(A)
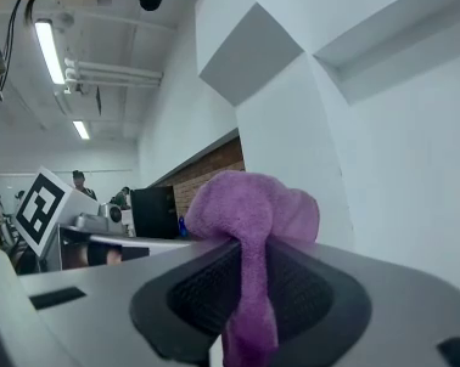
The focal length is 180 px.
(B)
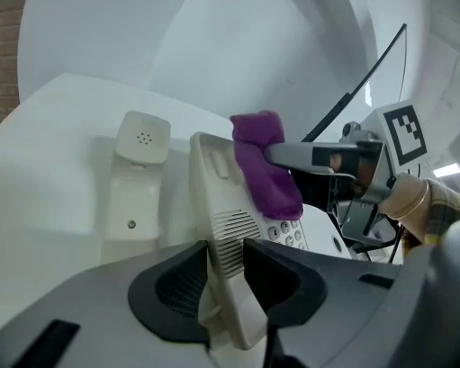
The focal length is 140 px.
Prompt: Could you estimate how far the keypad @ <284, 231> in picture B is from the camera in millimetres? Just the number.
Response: 155

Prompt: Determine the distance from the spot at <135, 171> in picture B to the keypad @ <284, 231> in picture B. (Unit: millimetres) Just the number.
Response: 172

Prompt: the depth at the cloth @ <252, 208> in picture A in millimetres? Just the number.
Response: 106

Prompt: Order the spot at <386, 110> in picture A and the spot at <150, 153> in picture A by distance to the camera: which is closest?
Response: spot at <386, 110> in picture A

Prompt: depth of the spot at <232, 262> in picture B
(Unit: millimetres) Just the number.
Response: 98

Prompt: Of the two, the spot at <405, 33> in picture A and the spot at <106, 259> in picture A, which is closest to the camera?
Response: spot at <106, 259> in picture A

